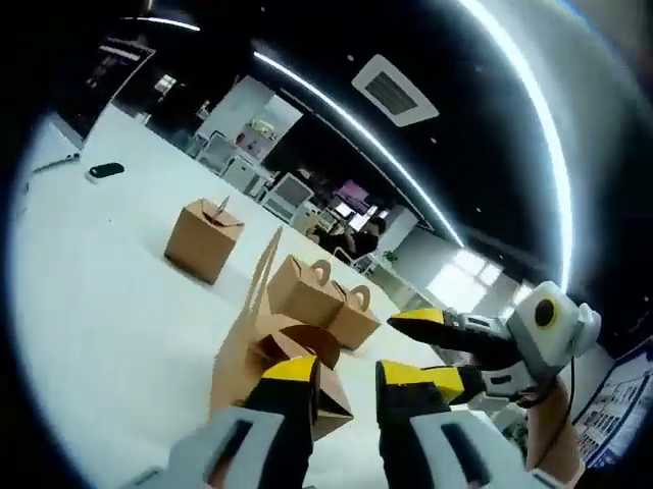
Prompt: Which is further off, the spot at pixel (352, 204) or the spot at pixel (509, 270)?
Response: the spot at pixel (509, 270)

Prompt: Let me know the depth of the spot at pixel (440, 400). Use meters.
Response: 0.06 meters

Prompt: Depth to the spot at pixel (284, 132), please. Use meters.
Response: 3.31 meters

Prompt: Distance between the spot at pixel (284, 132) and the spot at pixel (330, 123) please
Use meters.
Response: 1.55 meters

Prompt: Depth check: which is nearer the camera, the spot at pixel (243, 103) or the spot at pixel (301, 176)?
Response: the spot at pixel (301, 176)

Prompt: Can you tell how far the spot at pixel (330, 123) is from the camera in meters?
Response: 4.31 meters

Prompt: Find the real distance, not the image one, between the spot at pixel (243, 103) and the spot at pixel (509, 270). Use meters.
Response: 7.08 meters

